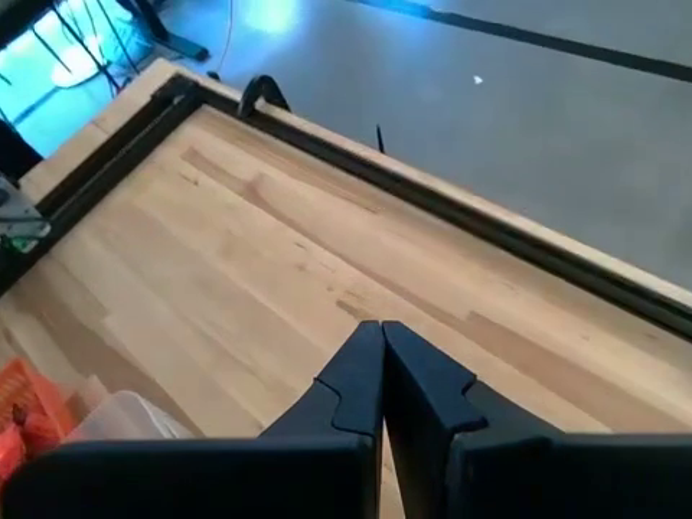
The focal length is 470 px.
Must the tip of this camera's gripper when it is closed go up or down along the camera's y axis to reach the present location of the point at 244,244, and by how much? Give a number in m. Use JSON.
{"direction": "up", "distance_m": 0.037}

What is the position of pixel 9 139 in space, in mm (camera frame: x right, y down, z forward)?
(-631, -225, 869)

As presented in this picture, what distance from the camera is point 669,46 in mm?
1630

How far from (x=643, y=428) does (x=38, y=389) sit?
21.73 inches

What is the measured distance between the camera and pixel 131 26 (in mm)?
2587

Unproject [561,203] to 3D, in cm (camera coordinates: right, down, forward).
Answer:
(65.6, -16.9, 142.8)

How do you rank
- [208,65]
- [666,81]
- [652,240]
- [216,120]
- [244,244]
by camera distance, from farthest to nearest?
1. [208,65]
2. [666,81]
3. [652,240]
4. [216,120]
5. [244,244]

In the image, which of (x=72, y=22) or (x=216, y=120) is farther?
(x=72, y=22)

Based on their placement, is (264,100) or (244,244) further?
(264,100)

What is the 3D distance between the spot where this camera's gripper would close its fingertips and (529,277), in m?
0.372

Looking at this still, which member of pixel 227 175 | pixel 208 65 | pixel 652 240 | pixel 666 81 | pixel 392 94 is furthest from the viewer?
pixel 208 65

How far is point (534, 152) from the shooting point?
155.3 centimetres

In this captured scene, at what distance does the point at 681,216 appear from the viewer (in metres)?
1.309

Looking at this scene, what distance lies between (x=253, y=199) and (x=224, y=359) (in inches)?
8.15

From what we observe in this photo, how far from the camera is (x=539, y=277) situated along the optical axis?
0.441 meters

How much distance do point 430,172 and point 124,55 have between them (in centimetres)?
185.5

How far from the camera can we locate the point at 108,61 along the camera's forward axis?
2.458m

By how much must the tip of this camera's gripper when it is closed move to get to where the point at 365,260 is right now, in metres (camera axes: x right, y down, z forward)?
(0.011, -0.018, 0.392)

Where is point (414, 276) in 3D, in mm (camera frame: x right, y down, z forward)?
(69, 17, 477)

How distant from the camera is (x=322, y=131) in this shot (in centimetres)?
60.8

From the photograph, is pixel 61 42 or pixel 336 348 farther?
pixel 61 42

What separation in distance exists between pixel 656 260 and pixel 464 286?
3.564ft

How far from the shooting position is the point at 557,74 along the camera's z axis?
5.571 ft

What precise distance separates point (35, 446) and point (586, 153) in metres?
1.582

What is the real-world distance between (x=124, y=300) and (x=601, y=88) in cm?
168.4

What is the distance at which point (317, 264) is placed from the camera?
515 mm

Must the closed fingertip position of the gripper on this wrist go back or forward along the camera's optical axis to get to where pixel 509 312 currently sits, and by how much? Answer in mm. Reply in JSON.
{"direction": "forward", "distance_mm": 323}
